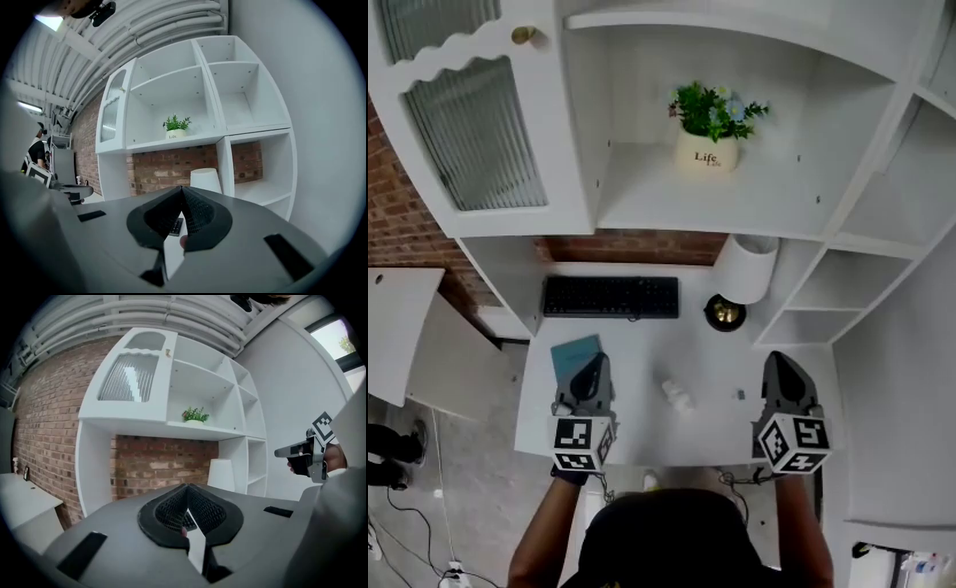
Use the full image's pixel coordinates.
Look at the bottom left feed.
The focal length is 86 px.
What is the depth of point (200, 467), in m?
0.618
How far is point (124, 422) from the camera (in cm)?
22.7
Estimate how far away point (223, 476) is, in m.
0.389
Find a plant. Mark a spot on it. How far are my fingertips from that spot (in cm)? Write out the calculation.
Where the fingertips would meet: pixel (191, 480), depth ≈ 11.0 cm
Plant: pixel (195, 415), depth ≈ 47.9 cm
Forward = object depth - fingertip depth = 47.9 - 11.0 = 36.9 cm
Right of the fingertips ≈ 5.3 cm
Down from the fingertips ≈ -19.6 cm
Distance = √(forward² + right² + down²) = √(36.9² + 5.3² + (-19.6)²) = 42.1 cm
